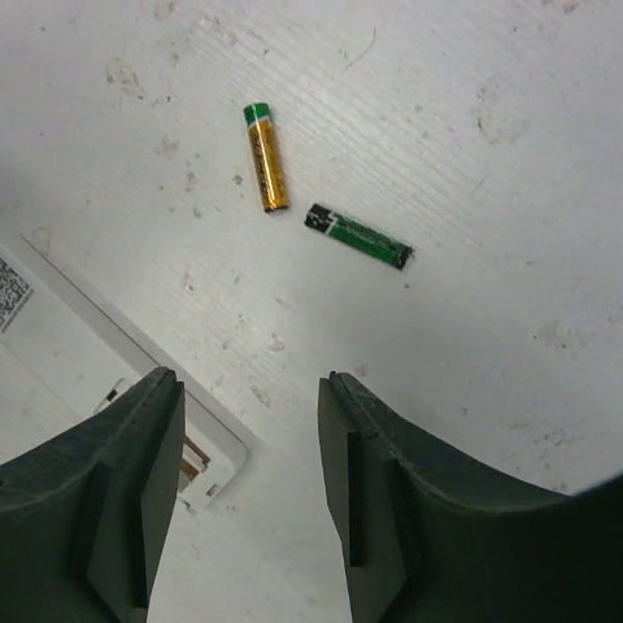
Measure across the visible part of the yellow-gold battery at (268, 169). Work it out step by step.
Physical span ≈ 4.2 cm
Endpoints: (255, 103), (277, 209)
Apparent span = sqrt((277 - 255)^2 + (209 - 103)^2) = 108 px
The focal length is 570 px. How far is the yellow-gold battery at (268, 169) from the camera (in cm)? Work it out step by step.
Depth = focal length * physical span / apparent span = 570 * 4.2 / 108 = 22.2 cm
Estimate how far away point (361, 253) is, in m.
0.228
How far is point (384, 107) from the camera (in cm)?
21.9
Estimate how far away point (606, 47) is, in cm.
20.1
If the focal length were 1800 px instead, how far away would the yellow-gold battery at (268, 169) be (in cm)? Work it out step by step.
Depth = focal length * physical span / apparent span = 1800 * 4.2 / 108 = 70.0 cm
